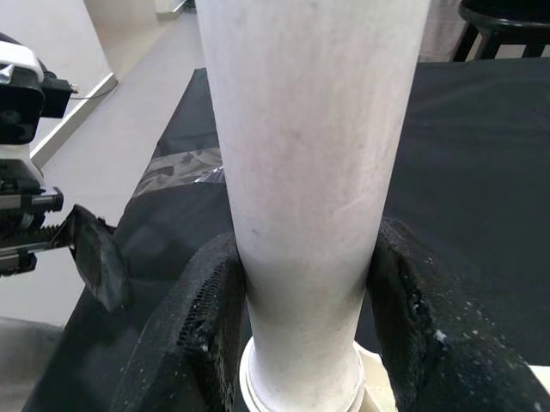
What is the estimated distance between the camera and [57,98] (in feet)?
0.661

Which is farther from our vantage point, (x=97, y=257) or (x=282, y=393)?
(x=97, y=257)

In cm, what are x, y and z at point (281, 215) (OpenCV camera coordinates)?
(0.1, 0.2, 6.4)

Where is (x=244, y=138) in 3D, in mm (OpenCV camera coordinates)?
(-5, -11, 61)

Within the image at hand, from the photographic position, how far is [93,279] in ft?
0.624

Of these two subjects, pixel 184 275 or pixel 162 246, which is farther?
pixel 162 246

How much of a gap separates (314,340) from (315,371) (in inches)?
0.53

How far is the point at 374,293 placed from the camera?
0.271 feet

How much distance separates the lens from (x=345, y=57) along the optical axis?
0.173 feet

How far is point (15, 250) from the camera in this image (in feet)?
0.651

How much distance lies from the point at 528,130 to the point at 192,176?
0.309 metres

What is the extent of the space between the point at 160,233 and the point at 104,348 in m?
0.092

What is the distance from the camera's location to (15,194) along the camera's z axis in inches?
7.28

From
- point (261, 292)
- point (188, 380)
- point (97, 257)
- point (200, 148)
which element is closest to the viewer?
point (188, 380)

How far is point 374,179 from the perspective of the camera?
64 mm

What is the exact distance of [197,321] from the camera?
0.203ft

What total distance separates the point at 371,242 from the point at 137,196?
10.55 inches

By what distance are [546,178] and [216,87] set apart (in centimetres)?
30.3

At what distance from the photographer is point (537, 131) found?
310mm

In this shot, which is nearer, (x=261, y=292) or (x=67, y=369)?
(x=261, y=292)

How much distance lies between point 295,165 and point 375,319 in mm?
48

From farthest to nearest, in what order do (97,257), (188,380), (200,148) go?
(200,148) > (97,257) > (188,380)

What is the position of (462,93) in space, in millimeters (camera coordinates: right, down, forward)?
(196, -114, 360)
